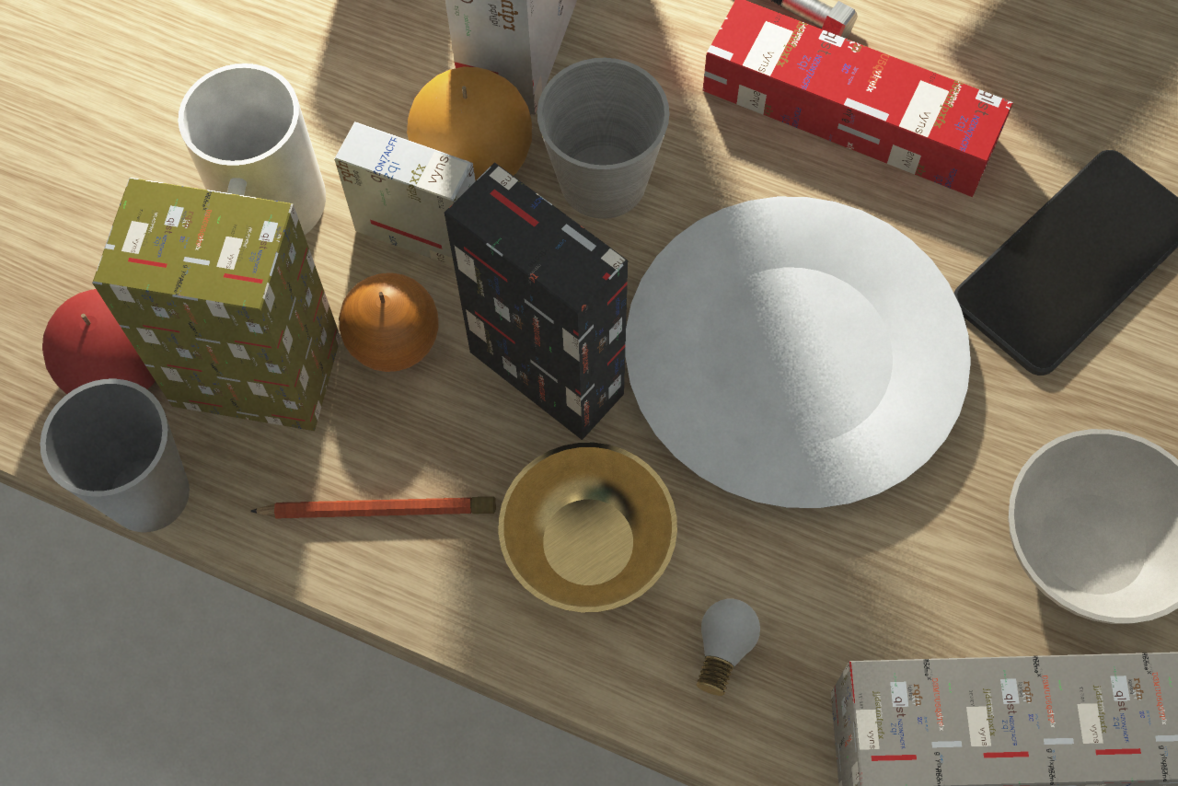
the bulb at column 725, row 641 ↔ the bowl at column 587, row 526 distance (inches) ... 4.3
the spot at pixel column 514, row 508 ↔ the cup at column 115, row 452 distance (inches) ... 9.3
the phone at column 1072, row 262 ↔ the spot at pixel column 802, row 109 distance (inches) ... 7.7
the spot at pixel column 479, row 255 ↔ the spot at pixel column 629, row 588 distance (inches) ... 8.3
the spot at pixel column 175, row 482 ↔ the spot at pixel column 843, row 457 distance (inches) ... 15.2
